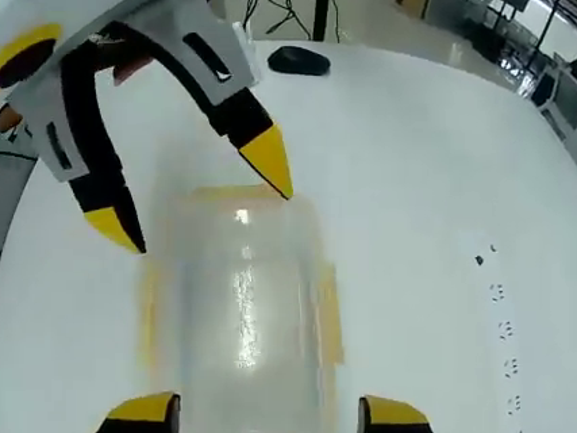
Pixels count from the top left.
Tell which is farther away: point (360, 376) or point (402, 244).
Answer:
point (402, 244)
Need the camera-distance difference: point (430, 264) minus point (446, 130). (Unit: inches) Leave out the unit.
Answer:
-5.1
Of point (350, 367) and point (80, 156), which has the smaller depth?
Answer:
point (80, 156)
